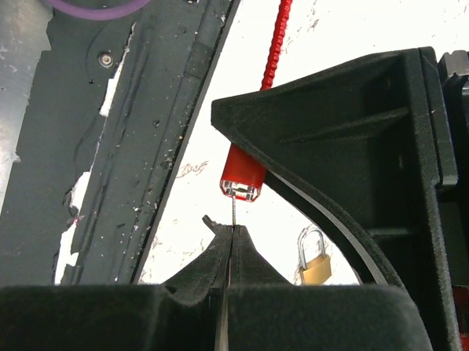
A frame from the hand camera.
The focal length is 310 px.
With 260 mm more along my pointing direction, would I still be short of the brass padlock? (Y/N)
N
How big is the sideways gap from the hand to the brass padlock, and which way (millimetres)? No need to be exact.
Right 121 mm
